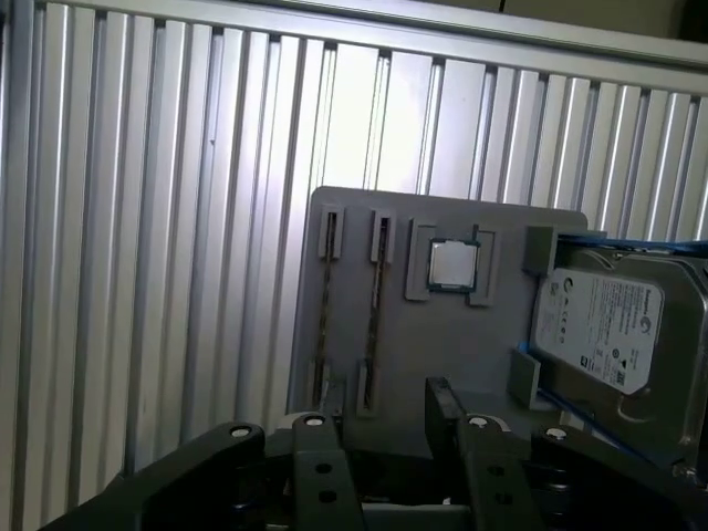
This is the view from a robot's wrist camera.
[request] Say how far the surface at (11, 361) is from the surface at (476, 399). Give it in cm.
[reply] A straight line from the surface at (11, 361) to the surface at (476, 399) would be 34.5 centimeters long.
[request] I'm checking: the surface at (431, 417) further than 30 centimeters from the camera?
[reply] no
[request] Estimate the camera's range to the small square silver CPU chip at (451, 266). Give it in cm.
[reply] Measured from the camera, the small square silver CPU chip at (451, 266) is 30.8 centimeters away.
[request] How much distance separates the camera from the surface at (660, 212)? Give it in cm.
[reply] From where the picture was taken, the surface at (660, 212) is about 33.2 centimeters away.
